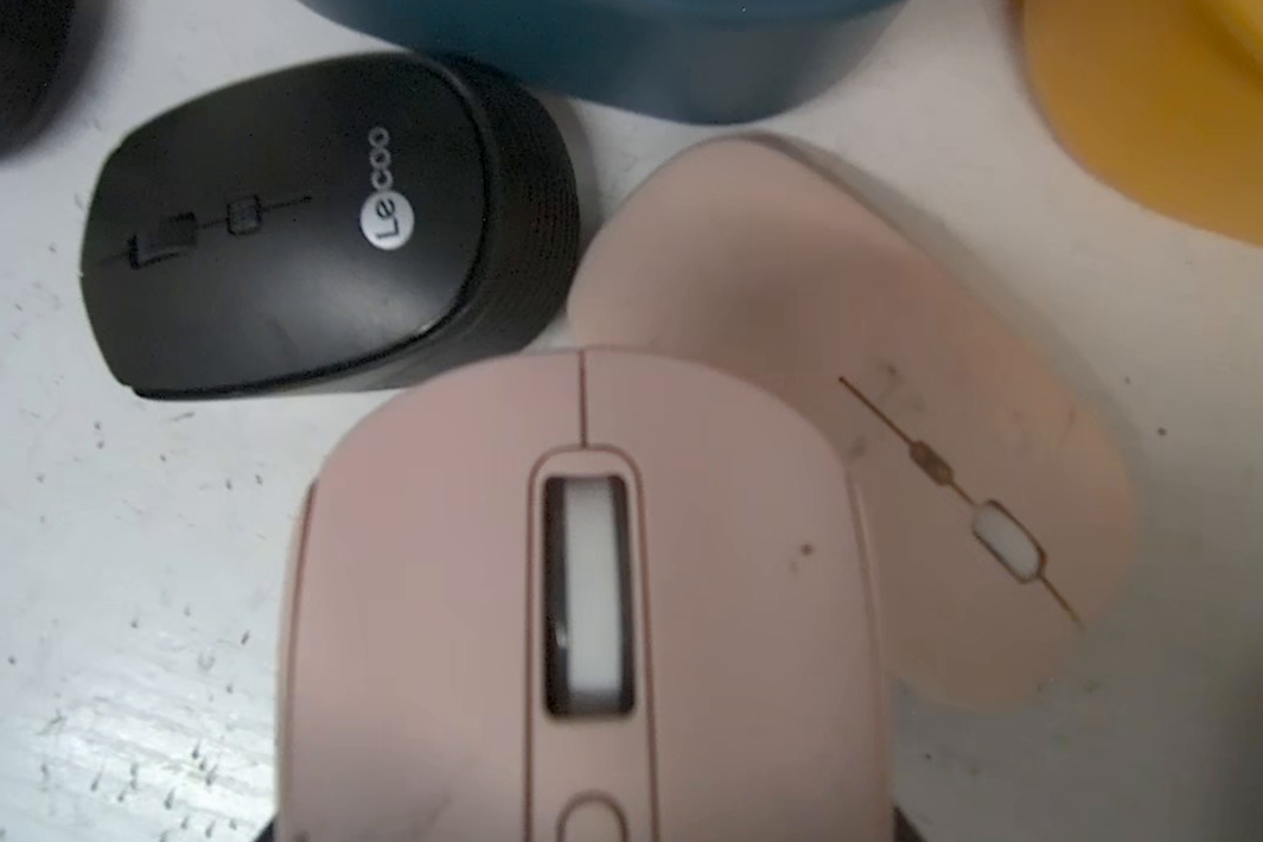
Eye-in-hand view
[request] Could a parallel gripper set to 0.038 meters close around the black mouse seen at column 330, row 233? Yes or no?
[reply] no
[request] Please identify which of the black mouse seen at column 330, row 233 and the pink mouse seen at column 584, row 687 is nearest the camera.
[reply] the pink mouse
[request] Next: overall length of the black mouse seen at column 330, row 233. (Unit: m)
[reply] 0.097 meters
[request] How long would a straight line from the pink mouse seen at column 584, row 687 to the black mouse seen at column 330, row 233 be (m)?
[reply] 0.097 meters
